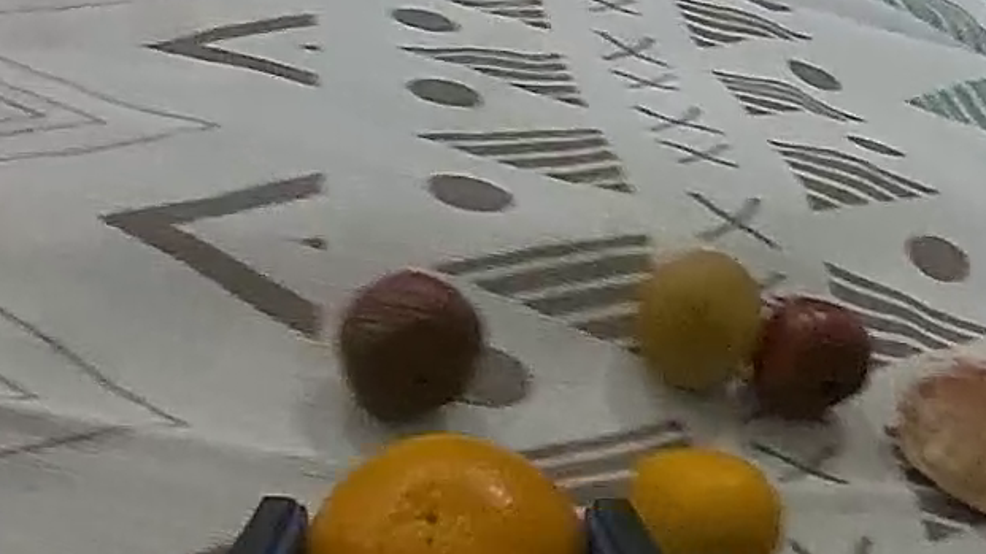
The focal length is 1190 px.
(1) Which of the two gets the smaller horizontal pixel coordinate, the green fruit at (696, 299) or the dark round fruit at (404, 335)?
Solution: the dark round fruit
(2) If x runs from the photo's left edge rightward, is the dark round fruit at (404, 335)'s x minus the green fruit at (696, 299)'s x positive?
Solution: no
